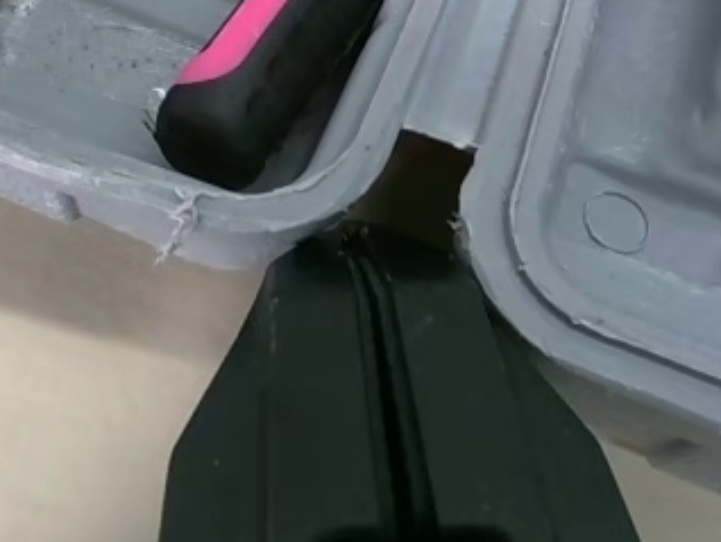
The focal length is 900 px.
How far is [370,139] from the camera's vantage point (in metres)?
0.088

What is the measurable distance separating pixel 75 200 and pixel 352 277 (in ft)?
0.093

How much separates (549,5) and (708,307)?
0.118ft

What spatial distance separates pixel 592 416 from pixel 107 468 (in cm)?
4.8

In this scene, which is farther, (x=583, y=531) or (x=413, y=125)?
(x=413, y=125)

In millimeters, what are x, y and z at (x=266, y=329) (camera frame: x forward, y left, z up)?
(76, 8, -5)

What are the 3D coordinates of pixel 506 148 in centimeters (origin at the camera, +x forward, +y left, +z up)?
(8.8, -1.4, 1.2)

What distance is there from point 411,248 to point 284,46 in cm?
2.5

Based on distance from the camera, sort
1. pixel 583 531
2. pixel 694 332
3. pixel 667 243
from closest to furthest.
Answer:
1. pixel 583 531
2. pixel 694 332
3. pixel 667 243

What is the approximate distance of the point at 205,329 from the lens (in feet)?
0.311

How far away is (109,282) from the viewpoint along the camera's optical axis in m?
0.094

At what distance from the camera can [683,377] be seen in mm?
82

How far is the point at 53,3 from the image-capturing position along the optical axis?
3.93 inches

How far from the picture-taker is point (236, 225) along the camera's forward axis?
0.082 metres

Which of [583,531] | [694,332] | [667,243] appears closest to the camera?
[583,531]

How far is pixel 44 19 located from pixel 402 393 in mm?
63

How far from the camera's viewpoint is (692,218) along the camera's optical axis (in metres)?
0.104

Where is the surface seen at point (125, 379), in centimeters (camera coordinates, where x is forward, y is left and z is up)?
(9.2, 2.4, -1.1)

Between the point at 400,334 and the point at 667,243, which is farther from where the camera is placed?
the point at 667,243

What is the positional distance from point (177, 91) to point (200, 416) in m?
0.034

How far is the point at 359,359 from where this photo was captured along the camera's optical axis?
0.236ft

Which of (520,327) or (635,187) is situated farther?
(635,187)

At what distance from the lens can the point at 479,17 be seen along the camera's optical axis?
0.314 ft
